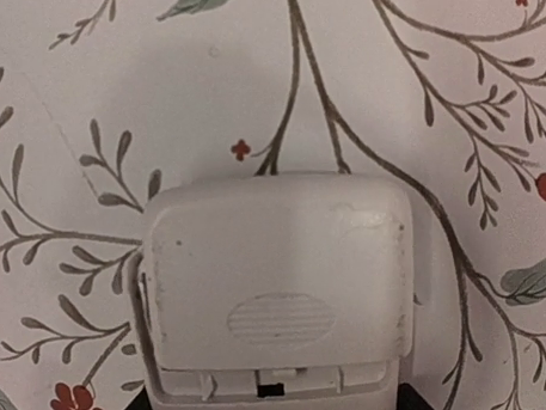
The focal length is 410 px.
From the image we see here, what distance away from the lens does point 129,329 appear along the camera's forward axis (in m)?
0.093

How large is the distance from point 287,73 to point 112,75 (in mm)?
38

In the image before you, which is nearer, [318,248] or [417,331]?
[318,248]

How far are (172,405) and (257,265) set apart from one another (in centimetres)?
3.7

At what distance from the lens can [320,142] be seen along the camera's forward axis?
84mm

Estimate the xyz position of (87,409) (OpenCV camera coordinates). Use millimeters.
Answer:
(-53, 58, 98)

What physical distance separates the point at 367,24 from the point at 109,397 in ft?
0.370

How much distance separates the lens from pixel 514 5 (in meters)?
0.077

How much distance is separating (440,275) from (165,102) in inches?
2.87

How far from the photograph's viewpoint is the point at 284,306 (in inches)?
2.85

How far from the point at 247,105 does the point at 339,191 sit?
0.089ft

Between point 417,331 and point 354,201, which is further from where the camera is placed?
point 417,331

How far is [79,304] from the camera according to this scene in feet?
0.302

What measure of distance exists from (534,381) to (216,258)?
0.325 feet

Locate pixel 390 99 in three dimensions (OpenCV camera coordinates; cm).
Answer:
(2.5, -2.2, 8.2)

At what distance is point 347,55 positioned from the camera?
0.264ft

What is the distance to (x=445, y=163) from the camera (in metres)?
0.084

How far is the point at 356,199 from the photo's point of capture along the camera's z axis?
0.234 feet

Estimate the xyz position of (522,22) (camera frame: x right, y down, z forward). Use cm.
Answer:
(5.9, -4.3, 7.8)

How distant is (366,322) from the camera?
0.238 feet
